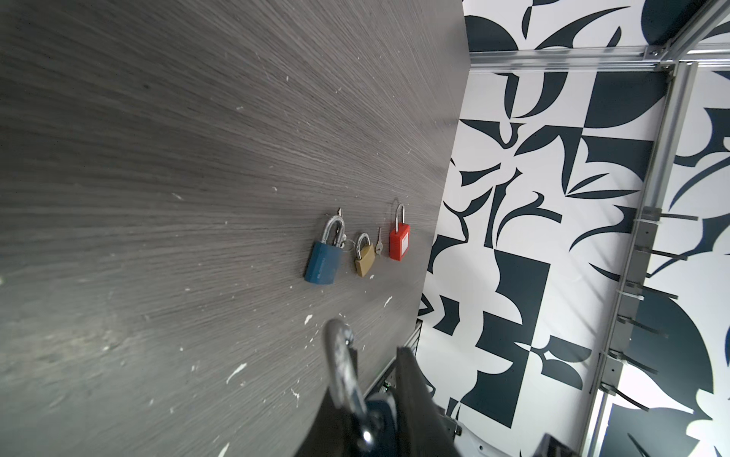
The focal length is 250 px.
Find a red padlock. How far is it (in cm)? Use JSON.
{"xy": [401, 234], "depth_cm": 40.2}
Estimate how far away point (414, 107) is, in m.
0.389
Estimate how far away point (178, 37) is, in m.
0.116
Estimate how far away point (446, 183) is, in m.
0.772
